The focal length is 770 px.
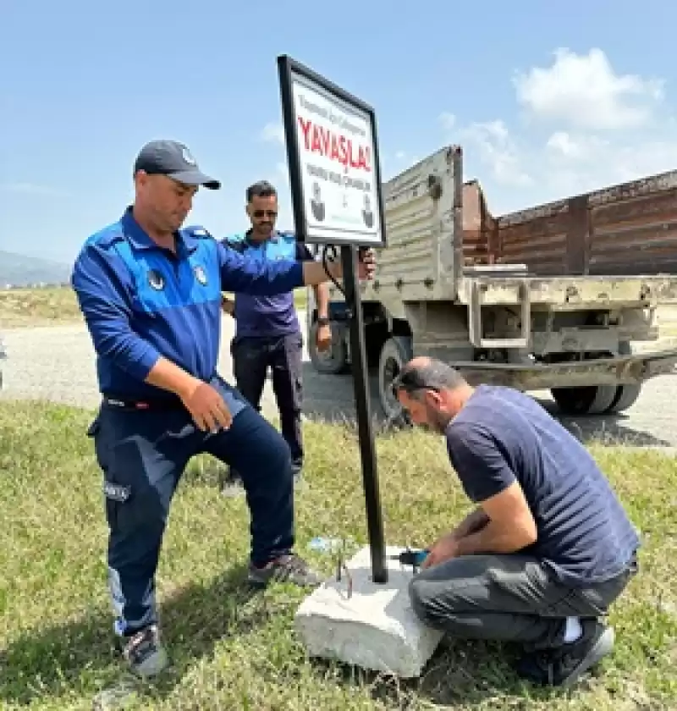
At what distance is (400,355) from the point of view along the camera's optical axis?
620cm

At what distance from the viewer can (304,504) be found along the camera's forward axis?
4141mm

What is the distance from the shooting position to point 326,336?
179 inches

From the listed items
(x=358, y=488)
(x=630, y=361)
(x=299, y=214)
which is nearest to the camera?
(x=299, y=214)

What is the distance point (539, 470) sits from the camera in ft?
7.66

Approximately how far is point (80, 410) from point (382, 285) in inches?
118

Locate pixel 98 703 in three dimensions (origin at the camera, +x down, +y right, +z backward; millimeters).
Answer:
(1118, -770, -2457)

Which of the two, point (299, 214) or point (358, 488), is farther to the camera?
point (358, 488)

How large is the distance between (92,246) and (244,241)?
1.96 m

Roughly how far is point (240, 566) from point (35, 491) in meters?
1.74

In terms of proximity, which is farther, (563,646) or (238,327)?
(238,327)

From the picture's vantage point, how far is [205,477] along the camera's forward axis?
473 cm

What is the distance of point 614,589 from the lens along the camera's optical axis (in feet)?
7.86

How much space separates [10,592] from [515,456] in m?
2.25

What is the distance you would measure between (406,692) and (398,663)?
10 centimetres

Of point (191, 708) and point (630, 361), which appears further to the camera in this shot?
point (630, 361)

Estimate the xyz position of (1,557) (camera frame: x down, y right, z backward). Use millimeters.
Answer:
(953, -1592, -3611)

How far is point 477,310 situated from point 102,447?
3142 millimetres

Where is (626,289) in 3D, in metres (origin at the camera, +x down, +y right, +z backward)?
(-0.47, 2.07, -5.48)

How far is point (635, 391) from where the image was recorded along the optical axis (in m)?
6.55

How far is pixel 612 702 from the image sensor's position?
235cm

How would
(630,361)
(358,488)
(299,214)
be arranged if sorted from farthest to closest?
(630,361) → (358,488) → (299,214)

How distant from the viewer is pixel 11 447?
215 inches
